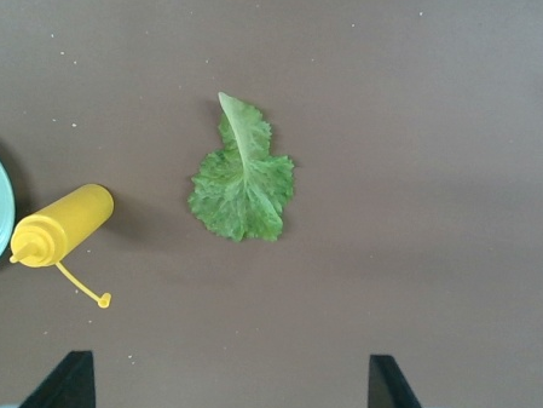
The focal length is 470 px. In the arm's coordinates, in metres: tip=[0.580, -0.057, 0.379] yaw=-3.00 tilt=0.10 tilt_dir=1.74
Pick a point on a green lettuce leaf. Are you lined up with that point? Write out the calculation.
Green lettuce leaf: at (243, 185)
Spot straight below the gripper: (252, 177)
Error right in the picture ≈ -0.009 m
Error up in the picture ≈ -0.009 m
Picture right, in the arm's axes = (cos(yaw), sin(yaw)) = (cos(-3.00), sin(-3.00)) = (-0.990, -0.141)
Picture up, in the arm's axes = (-sin(yaw), cos(yaw)) = (0.141, -0.990)
Move = error right × picture right + error up × picture up = -0.009 × (-0.990, -0.141) + (-0.009) × (0.141, -0.990) = (0.008, 0.010) m
Goal = tip + move = (0.580, -0.057) + (0.008, 0.010) = (0.588, -0.047) m
Distance to move = √(0.008² + 0.010²) = 0.013 m
Lined up (within 0.02 m)? 0.013 < 0.02, so yes
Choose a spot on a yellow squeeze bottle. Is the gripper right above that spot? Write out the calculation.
Yellow squeeze bottle: at (52, 231)
Spot straight below the gripper: (252, 177)
Error right in the picture ≈ -0.170 m
Error up in the picture ≈ -0.022 m
Picture right, in the arm's axes = (cos(yaw), sin(yaw)) = (cos(-3.00), sin(-3.00)) = (-0.990, -0.141)
Picture up, in the arm's axes = (-sin(yaw), cos(yaw)) = (0.141, -0.990)
Move = error right × picture right + error up × picture up = -0.170 × (-0.990, -0.141) + (-0.022) × (0.141, -0.990) = (0.165, 0.046) m
Goal = tip + move = (0.580, -0.057) + (0.165, 0.046) = (0.745, -0.011) m
Distance to move = √(0.165² + 0.046²) = 0.171 m
Lined up (within 0.02 m)? 0.171 ≥ 0.02, so no
